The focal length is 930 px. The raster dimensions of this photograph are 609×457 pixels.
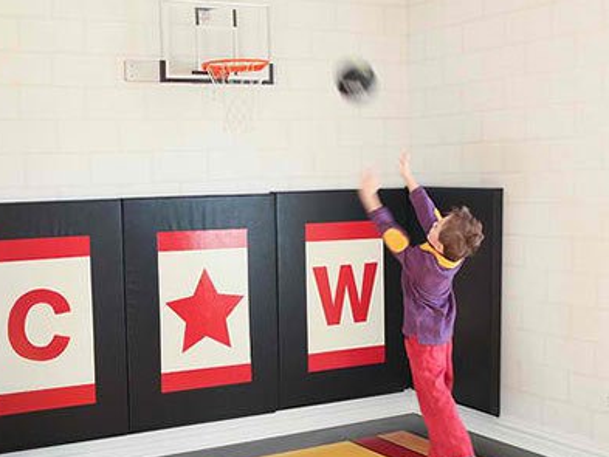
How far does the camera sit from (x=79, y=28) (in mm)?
4998

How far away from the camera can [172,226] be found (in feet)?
17.1

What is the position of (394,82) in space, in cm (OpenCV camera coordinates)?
(58, -94, 609)

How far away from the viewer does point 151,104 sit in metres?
5.23

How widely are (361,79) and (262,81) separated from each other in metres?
0.73

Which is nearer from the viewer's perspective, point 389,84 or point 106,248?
point 106,248

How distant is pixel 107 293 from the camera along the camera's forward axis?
5.01 metres

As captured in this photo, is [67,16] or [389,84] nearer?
[67,16]

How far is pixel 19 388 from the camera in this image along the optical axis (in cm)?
480

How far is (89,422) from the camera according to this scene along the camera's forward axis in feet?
16.3

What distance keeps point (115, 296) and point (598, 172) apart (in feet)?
8.60

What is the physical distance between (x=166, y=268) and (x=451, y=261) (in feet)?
5.43

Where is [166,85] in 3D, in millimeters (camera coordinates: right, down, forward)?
(-783, -811, 5267)

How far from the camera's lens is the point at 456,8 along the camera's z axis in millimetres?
5728

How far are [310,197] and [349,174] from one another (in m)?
0.38

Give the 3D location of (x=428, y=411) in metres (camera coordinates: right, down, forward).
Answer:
(0.60, 0.89, 4.57)

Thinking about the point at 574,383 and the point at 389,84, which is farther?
the point at 389,84

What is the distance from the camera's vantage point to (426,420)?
4.60 metres

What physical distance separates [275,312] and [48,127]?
5.57 ft

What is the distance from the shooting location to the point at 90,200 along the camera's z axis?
16.3 ft

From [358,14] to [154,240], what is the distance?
6.53ft
